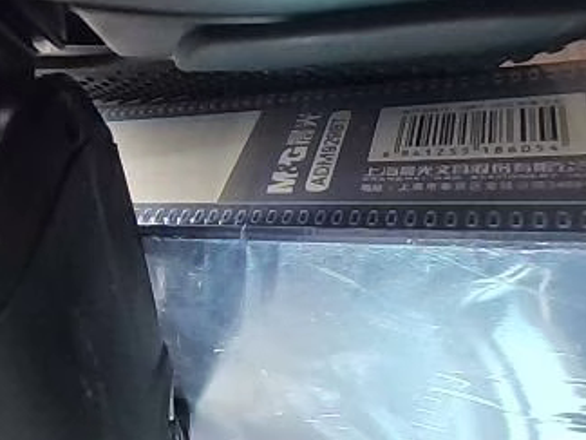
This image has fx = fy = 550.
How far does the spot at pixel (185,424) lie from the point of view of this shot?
Its depth is about 10.5 cm.
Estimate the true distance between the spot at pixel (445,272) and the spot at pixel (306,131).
~3.8 cm
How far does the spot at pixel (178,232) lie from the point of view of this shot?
I'd say 8.6 cm.
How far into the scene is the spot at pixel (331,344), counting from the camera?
About 9.1 cm from the camera.
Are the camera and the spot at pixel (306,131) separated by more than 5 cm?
Yes
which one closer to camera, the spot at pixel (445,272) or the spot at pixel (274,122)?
The spot at pixel (445,272) is in front.
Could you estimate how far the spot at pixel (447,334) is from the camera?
Somewhere near 8.5 cm.
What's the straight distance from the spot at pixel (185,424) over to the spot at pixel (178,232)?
Just about 4.3 cm.
